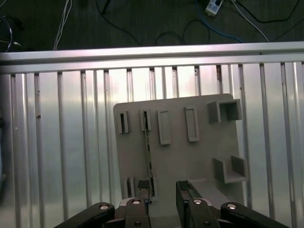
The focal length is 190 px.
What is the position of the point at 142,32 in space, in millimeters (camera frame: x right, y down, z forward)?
(-59, -531, 1193)

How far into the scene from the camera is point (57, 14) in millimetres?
1188

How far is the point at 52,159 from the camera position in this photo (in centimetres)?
31.8

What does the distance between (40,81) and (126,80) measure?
5.87 inches

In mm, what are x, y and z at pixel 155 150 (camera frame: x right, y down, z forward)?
(6, 56, 316)

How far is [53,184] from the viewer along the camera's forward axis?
1.039 ft

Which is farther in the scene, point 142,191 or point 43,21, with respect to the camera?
point 43,21

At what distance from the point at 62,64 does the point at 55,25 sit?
1092 mm

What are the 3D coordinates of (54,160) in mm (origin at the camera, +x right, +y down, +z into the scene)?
(-166, 76, 318)

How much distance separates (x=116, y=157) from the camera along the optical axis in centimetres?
32.3

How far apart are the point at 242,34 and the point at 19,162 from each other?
1.368m

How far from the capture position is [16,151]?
0.318 meters

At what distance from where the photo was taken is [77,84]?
1.065 ft

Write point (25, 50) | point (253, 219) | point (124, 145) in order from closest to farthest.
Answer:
1. point (253, 219)
2. point (124, 145)
3. point (25, 50)

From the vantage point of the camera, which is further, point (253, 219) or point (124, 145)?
point (124, 145)

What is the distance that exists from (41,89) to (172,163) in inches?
10.17

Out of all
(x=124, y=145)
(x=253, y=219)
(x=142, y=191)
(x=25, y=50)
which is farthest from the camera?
(x=25, y=50)

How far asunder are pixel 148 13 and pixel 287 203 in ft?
3.999

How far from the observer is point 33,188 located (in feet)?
1.034

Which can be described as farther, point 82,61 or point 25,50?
point 25,50

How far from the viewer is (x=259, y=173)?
330mm

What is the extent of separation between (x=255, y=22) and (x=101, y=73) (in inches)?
51.51

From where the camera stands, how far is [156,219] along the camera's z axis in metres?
0.314
